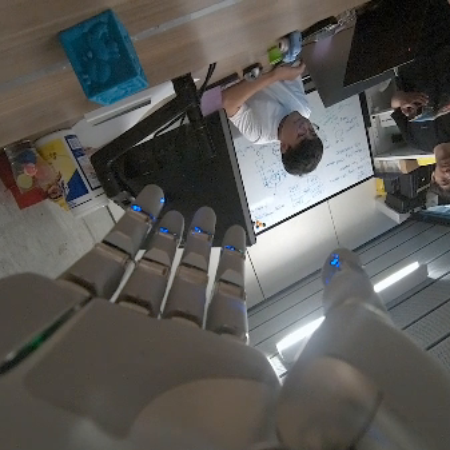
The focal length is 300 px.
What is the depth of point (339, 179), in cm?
247.5
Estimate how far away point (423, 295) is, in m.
2.13
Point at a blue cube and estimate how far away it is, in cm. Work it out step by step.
Position in the image: (95, 40)
Edge pixels: (75, 73), (133, 46)
Size in the image = sqrt((133 - 75)^2 + (73 - 46)^2) = 64 px
Real size: about 5.9 cm
Distance from the camera = focal length * real size / size in the image = 300 * 5.9 / 64 = 27.7 cm
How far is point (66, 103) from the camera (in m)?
0.46
